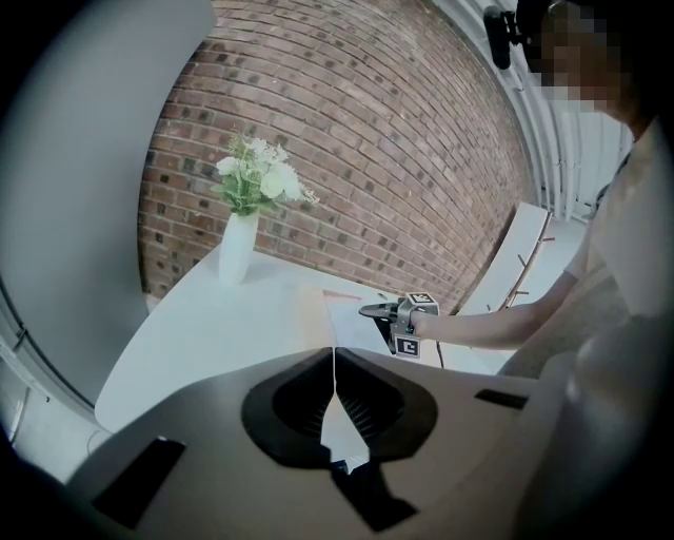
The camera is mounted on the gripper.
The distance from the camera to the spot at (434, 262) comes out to 0.90 metres.
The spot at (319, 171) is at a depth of 0.52 metres.
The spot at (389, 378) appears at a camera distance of 0.06 metres.
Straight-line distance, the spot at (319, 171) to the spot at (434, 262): 0.84 metres.
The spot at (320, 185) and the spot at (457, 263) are 1.08 metres apart.
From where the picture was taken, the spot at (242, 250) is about 0.33 metres away.
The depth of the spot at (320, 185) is 0.54 metres.
